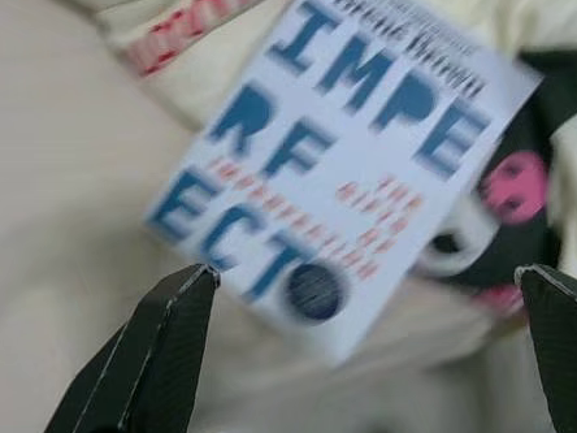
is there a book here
yes
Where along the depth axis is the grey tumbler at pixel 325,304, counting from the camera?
I can't spot any grey tumbler.
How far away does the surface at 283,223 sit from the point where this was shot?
30.0 centimeters
